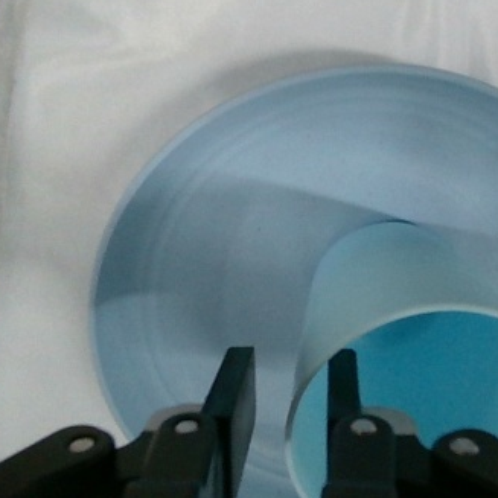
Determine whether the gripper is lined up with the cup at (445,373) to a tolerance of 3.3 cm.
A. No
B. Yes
A. No
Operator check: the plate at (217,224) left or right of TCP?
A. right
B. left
B. left
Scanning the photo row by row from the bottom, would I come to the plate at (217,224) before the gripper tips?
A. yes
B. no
B. no
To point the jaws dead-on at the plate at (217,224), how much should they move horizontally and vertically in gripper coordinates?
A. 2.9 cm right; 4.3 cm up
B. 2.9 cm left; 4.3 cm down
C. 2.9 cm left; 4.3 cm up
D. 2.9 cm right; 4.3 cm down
C. 2.9 cm left; 4.3 cm up
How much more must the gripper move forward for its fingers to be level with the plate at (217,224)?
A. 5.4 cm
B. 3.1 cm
A. 5.4 cm
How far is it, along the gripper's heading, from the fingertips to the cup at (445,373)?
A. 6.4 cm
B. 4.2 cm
B. 4.2 cm
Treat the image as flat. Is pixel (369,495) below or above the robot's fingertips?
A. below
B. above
A. below
